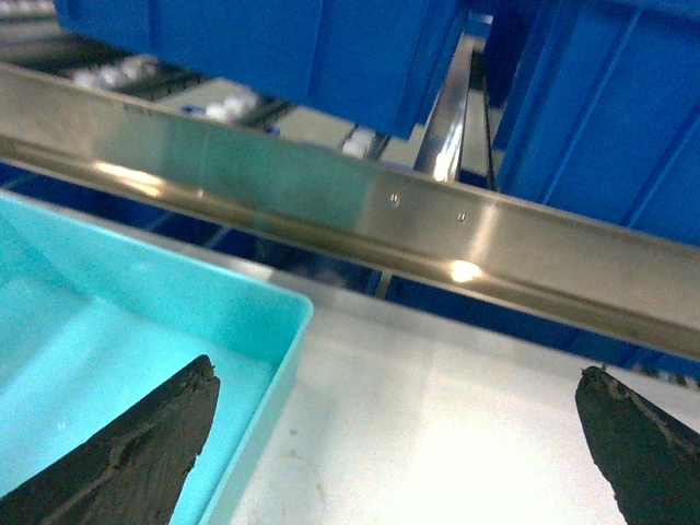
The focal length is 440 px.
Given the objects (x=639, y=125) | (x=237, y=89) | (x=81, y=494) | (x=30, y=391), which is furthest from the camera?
(x=237, y=89)

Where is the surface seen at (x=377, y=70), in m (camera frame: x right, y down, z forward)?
(0.020, -0.209, 0.449)

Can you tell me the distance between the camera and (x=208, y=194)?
0.413 meters

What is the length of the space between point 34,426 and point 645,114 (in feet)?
1.659

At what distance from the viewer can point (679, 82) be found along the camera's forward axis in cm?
28.0

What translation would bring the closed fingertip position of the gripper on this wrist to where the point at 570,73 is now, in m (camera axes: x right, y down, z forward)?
(0.137, -0.161, 0.199)

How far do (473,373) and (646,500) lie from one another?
37.4cm

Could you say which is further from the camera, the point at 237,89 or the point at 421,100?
the point at 237,89

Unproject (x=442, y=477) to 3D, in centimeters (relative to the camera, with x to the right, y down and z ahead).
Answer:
(7.0, 17.1, 36.4)

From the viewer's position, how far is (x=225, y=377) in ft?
1.284

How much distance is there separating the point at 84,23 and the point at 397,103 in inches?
15.15

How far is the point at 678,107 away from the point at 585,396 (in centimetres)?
28.6

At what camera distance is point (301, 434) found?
1.216ft

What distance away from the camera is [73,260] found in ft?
1.296

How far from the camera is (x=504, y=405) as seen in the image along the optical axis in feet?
1.384

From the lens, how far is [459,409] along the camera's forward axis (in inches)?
16.18

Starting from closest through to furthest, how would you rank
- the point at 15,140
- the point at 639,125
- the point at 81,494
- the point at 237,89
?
the point at 81,494, the point at 639,125, the point at 15,140, the point at 237,89

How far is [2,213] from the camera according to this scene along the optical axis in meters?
0.377

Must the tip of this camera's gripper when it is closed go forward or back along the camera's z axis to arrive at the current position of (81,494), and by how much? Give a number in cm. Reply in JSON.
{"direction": "back", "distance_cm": 4.0}

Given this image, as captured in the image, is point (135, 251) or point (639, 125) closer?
point (639, 125)

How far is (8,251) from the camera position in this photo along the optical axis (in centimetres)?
40.4

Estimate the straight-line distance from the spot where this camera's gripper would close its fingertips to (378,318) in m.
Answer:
0.376

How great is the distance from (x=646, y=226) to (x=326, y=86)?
337mm

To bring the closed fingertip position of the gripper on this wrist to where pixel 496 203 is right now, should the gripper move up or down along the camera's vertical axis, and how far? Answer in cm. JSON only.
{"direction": "up", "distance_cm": 7.8}

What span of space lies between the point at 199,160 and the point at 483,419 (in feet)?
1.158

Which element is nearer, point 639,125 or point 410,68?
point 639,125

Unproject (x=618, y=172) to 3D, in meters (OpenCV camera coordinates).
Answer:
(0.192, -0.074, 0.320)
